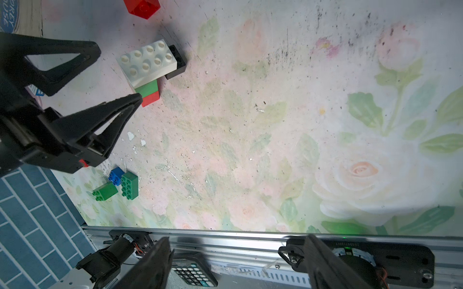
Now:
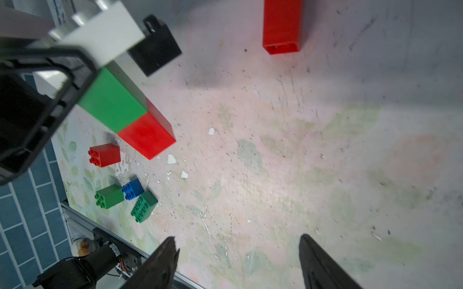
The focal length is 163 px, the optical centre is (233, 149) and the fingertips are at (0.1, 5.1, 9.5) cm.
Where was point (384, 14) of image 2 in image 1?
out of view
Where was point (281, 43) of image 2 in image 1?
[137, 3]
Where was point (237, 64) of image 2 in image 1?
[134, 37]
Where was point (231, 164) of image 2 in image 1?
[164, 114]
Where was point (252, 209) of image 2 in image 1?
[191, 141]
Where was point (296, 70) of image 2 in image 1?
[165, 21]
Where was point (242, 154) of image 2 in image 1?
[166, 102]
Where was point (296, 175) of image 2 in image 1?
[200, 96]
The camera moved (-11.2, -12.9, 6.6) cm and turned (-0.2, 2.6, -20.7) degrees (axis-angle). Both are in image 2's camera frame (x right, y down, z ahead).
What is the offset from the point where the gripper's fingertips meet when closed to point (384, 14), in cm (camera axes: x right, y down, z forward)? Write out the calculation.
Match in image 1: out of view, so can't triangulate
Depth by eye ≈ 13.9 cm
Right of the camera ≈ 12.9 cm
Down from the camera ≈ -10.8 cm
Offset = (right, down, depth) - fingertips = (12.9, -10.8, 13.9) - (0.1, 5.1, 9.5) = (12.8, -15.9, 4.4) cm
Would closing now pinch that exact spot? no
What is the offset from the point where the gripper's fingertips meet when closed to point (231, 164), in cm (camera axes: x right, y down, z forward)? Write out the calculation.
Match in image 1: (164, 114)
Lens distortion: small
Corrected for the turn = (164, 114) rotated by (0.2, -2.6, 20.7) degrees = (173, 89)
Parallax in y = 89 - 164 = -75 px
Pixels from centre = 89 - 149 = -60 px
Depth = (focal length * move down - pixels from centre * move ahead) / parallax = (163 * (-12.9) - (-60) * 6.6) / (-75) = (-2102.7 - (-396)) / (-75) = -1706.7 / (-75) = 22.8 cm
Right of the camera = (x - centre x) * depth / focal length = (231 - 233) * 22.8 / 163 = -0.3 cm
Down from the camera = (y - centre y) * depth / focal length = (164 - 149) * 22.8 / 163 = 2.1 cm
Offset = (right, down, depth) - fingertips = (-0.3, 2.1, 22.8) - (0.1, 5.1, 9.5) = (-0.4, -3.0, 13.3) cm
Would closing now pinch that exact spot? no
